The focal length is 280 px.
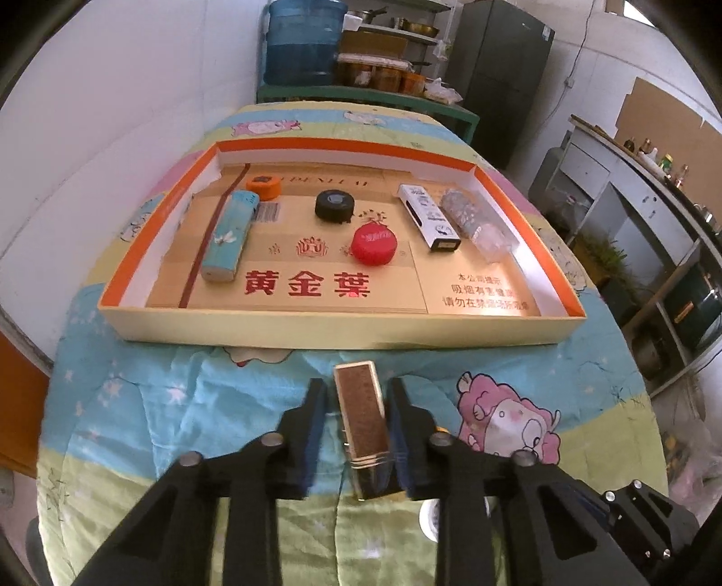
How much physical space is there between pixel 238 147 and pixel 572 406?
374 mm

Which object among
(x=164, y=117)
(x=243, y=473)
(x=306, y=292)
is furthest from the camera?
(x=164, y=117)

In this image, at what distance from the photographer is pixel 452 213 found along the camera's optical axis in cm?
22.6

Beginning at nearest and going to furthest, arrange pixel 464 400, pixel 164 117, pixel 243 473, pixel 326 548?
pixel 243 473
pixel 326 548
pixel 464 400
pixel 164 117

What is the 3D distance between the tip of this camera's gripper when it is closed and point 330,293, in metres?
0.058

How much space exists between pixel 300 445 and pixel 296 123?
47.8cm

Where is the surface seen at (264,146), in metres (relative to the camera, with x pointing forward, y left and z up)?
(0.241, 0.098, 0.177)

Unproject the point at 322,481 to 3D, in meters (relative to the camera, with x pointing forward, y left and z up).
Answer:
(0.102, 0.015, -0.071)

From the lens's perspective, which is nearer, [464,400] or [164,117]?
[464,400]

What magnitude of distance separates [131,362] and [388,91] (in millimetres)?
1083

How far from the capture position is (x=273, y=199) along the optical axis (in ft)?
0.670

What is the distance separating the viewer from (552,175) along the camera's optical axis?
1.106 metres

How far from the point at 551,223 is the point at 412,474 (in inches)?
64.93

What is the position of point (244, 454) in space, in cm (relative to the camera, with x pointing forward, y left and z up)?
(7.2, 3.5, -4.3)

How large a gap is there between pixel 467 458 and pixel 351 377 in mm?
61

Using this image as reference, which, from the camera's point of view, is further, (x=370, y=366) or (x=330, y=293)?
(x=330, y=293)

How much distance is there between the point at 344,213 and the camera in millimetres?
193

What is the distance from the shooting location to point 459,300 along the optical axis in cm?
17.5

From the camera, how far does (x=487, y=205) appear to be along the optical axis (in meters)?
0.255

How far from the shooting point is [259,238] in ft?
0.583

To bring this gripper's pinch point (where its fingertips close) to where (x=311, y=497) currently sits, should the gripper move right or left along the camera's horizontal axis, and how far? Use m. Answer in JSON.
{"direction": "left", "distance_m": 0.019}

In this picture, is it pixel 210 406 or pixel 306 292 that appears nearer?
pixel 210 406

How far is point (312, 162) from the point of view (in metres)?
0.263

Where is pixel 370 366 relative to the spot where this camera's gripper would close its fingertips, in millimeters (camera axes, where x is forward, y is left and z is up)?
(-11, -6, 12)

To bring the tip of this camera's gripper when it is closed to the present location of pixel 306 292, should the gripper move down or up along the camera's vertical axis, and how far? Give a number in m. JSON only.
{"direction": "up", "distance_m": 0.048}

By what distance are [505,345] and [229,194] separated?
239 millimetres

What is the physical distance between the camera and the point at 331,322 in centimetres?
11.8
